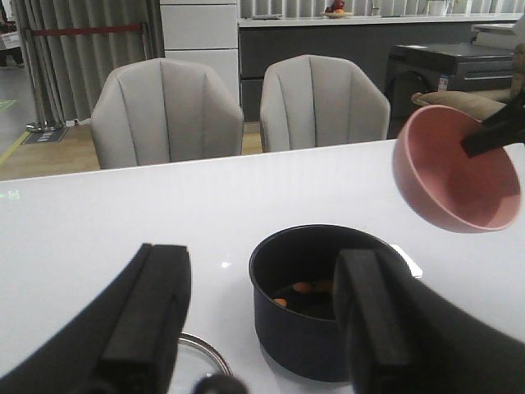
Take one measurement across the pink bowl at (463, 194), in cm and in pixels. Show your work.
Real span ≈ 13.1 cm
Opposite edges: (407, 122), (503, 228)
Span in the image = √((503 − 407)² + (228 − 122)²) = 143 px
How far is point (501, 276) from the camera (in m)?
0.552
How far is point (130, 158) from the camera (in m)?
1.292
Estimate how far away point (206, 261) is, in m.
0.586
